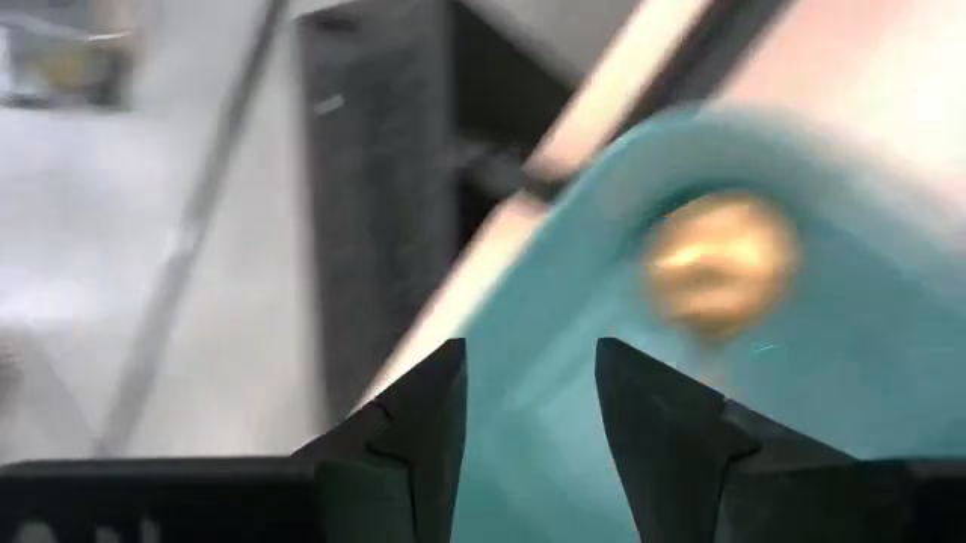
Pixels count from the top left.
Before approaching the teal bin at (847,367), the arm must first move 5 inches to the right and 1 inch down.
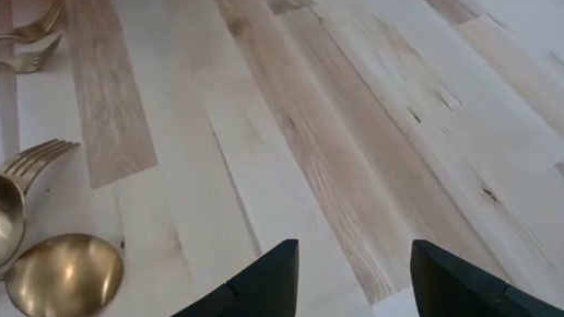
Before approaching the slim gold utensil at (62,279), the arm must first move 6 inches to the left and 2 inches down.
